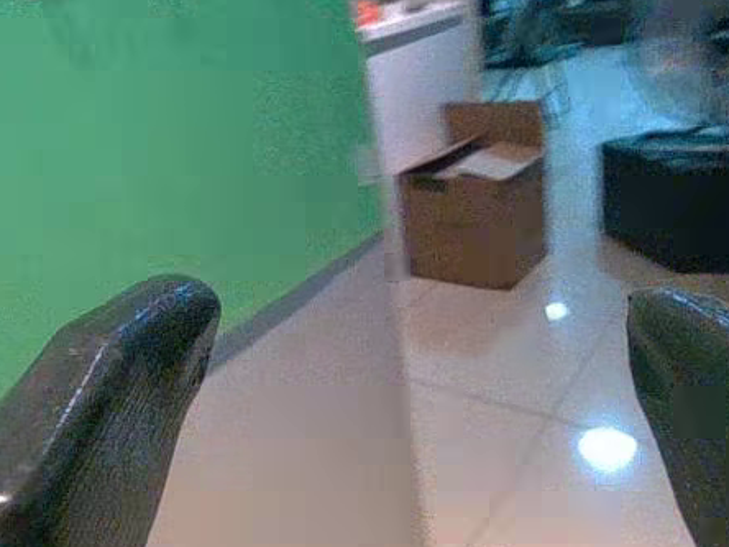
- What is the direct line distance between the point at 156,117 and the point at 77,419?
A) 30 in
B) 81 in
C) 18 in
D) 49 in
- C
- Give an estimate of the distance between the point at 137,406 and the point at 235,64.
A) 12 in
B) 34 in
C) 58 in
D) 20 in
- D
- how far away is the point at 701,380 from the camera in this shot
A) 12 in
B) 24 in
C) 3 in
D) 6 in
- C
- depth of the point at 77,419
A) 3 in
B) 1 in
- A
